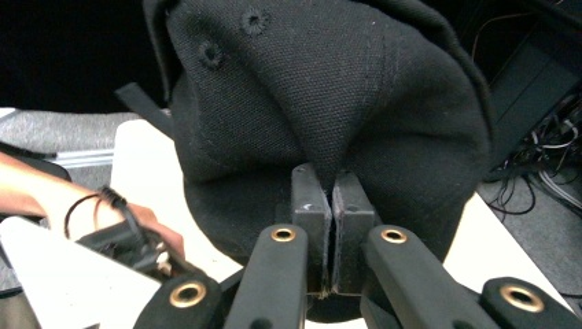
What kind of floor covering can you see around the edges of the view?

The floor looks like grey carpet.

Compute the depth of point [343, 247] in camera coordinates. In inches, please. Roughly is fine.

3 inches.

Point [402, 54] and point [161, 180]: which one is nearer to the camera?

Point [402, 54].

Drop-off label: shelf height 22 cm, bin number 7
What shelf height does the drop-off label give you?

The label gives a shelf height of 22 cm.

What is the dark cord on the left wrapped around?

A person's wrist

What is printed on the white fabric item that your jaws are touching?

The fabric item at your jaws is black, not white, and no print is visible on it.

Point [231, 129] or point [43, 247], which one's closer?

Point [231, 129].

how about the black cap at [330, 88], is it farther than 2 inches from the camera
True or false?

True.

